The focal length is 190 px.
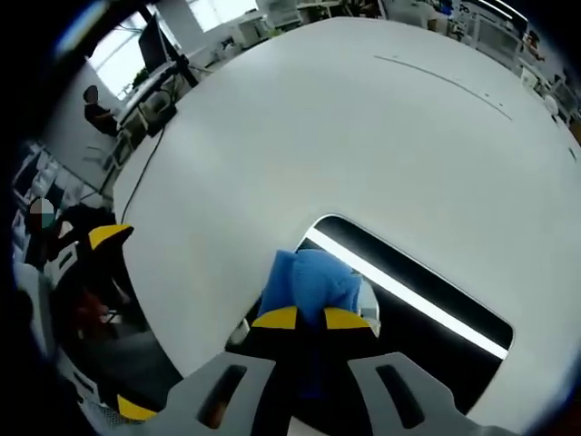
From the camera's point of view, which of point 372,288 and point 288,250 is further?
point 288,250

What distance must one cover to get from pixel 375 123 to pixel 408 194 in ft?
0.323

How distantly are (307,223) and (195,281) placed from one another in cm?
12.8

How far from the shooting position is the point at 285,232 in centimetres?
16.4

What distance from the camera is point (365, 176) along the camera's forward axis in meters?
0.167

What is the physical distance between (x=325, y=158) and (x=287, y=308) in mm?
144

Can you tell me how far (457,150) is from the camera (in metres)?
0.153

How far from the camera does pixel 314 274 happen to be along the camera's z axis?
109mm

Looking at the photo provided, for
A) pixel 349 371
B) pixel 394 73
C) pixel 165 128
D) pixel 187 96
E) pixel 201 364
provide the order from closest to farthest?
pixel 349 371 < pixel 201 364 < pixel 394 73 < pixel 165 128 < pixel 187 96

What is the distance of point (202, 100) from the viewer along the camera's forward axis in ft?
1.088

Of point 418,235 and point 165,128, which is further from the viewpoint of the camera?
point 165,128

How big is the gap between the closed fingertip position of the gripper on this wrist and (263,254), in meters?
0.062

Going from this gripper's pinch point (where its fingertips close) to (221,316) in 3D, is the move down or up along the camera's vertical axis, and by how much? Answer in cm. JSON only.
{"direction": "down", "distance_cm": 3.1}

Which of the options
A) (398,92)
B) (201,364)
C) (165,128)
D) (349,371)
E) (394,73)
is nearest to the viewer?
(349,371)

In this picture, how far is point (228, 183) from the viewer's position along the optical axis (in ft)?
0.664

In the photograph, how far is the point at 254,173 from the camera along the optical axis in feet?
0.648

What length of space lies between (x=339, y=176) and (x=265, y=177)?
2.95 inches

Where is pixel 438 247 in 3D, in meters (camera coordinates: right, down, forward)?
(0.113, 0.021, 0.128)

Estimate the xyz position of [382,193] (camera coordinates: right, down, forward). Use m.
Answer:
(0.071, -0.026, 0.157)

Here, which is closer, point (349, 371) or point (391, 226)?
point (349, 371)

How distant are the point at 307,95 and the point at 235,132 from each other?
0.382 feet

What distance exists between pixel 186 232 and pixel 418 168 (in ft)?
0.846

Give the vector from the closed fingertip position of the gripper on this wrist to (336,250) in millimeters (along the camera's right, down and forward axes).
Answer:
(15, -34, 16)

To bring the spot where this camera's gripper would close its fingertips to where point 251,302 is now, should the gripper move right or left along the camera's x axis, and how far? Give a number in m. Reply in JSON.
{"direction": "left", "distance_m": 0.053}

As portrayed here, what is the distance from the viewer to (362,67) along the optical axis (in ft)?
0.809

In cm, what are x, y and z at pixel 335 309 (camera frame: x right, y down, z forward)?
(1.9, 5.0, 10.1)

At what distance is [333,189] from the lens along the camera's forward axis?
0.169 metres
